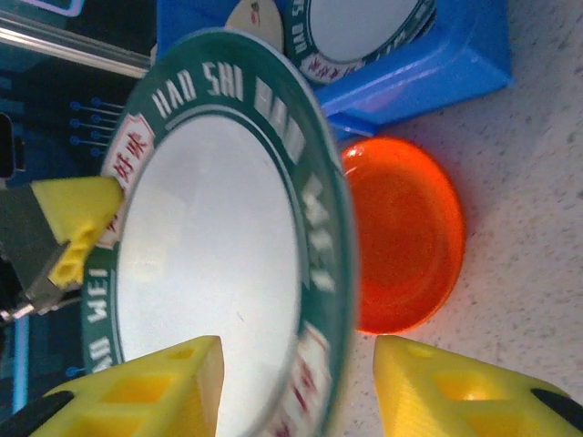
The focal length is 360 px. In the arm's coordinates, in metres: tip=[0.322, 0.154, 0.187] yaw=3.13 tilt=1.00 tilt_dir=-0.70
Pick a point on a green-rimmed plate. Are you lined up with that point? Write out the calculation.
Green-rimmed plate: at (228, 243)
Spot straight below the gripper: (303, 353)
Gap right in the picture ≈ -0.045 m
Gap up in the picture ≈ 0.030 m
Picture right, in the arm's axes = (cos(yaw), sin(yaw)) = (cos(3.13), sin(3.13)) = (-1.000, 0.012)
Picture up, in the arm's axes = (-sin(yaw), cos(yaw)) = (-0.012, -1.000)
Move = gap right × picture right + gap up × picture up = -0.045 × (-1.000, 0.012) + 0.030 × (-0.012, -1.000) = (0.045, -0.031) m
New position = tip + move = (0.322, 0.154) + (0.045, -0.031) = (0.367, 0.123) m
Distance to move = √(0.045² + (-0.031)²) = 0.055 m
Lined up (within 0.02 m)? 0.055 ≥ 0.02, so no
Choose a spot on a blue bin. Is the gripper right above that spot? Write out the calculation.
Blue bin: at (465, 45)
Spot straight below the gripper: (303, 353)
Gap right in the picture ≈ 0.011 m
Gap up in the picture ≈ 0.114 m
Picture right, in the arm's axes = (cos(yaw), sin(yaw)) = (cos(3.13), sin(3.13)) = (-1.000, 0.012)
Picture up, in the arm's axes = (-sin(yaw), cos(yaw)) = (-0.012, -1.000)
Move = gap right × picture right + gap up × picture up = 0.011 × (-1.000, 0.012) + 0.114 × (-0.012, -1.000) = (-0.012, -0.114) m
New position = tip + move = (0.322, 0.154) + (-0.012, -0.114) = (0.310, 0.040) m
Distance to move = √((-0.012)² + (-0.114)²) = 0.115 m
Lined up (within 0.02 m)? 0.115 ≥ 0.02, so no
